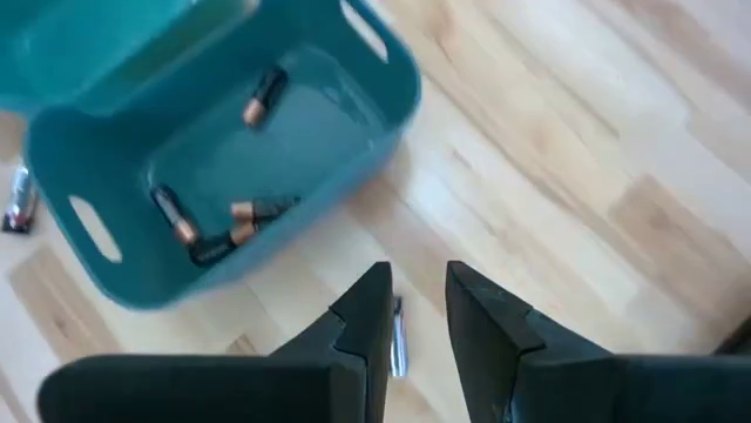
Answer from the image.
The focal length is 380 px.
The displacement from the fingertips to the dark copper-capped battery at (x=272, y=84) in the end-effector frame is 8.9 centimeters to the left, 4.7 centimeters up and 20.6 centimeters forward.
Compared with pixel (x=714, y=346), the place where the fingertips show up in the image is higher.
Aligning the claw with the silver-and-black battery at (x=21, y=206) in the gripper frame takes 27.3 centimeters to the left and 3.6 centimeters down.
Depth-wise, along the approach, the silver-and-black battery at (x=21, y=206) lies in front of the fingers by 16.7 centimeters.
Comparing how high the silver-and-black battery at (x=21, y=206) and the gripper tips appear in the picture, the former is higher.
